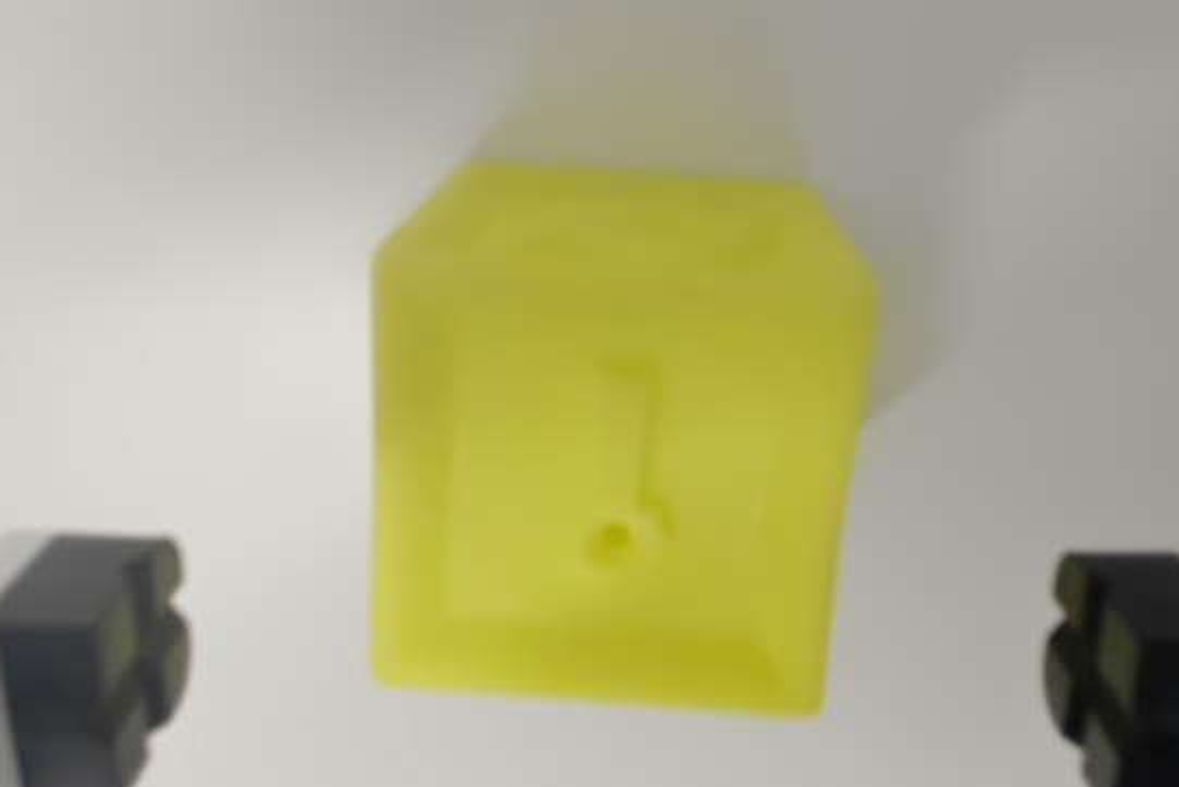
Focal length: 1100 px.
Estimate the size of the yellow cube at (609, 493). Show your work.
Physical span ≈ 7.2 cm
Edges: (594, 698), (634, 172)
Span in the image = √((634 - 594)² + (698 - 172)²) = 528 px
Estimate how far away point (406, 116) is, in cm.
16.4
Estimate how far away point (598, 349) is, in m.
0.12
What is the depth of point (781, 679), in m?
0.13
